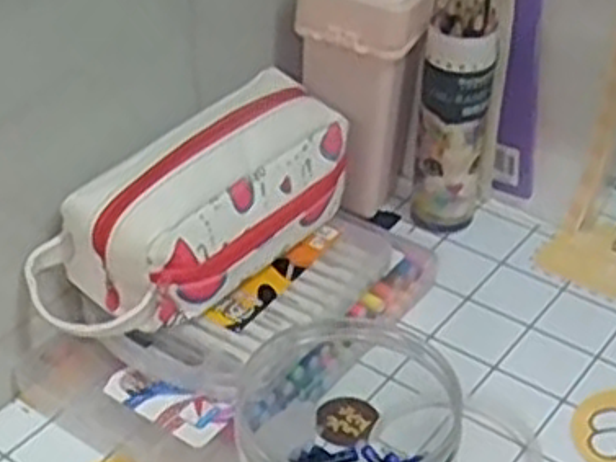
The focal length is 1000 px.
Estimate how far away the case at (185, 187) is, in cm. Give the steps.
Opposite edges: (38, 317), (346, 122)
Actual span ≈ 22.0 cm
Span in pixels = sqrt((346 - 38)^2 + (317 - 122)^2) = 365 px
Depth = focal length * actual span / span in pixels = 1000 * 22.0 / 365 = 60.3 cm
